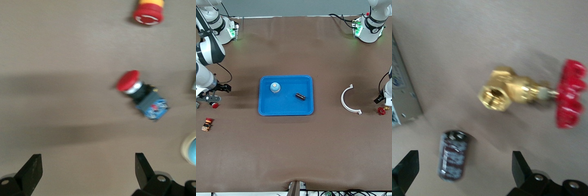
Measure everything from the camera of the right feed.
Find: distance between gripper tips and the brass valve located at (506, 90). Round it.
9cm
